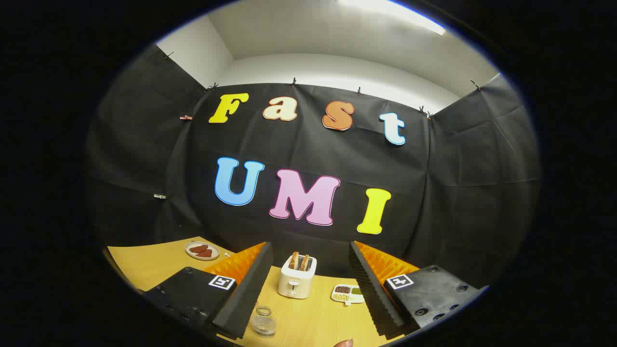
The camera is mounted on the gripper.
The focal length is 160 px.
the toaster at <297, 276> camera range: 44.8 cm
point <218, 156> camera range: 88.7 cm
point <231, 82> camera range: 108.2 cm
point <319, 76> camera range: 105.0 cm
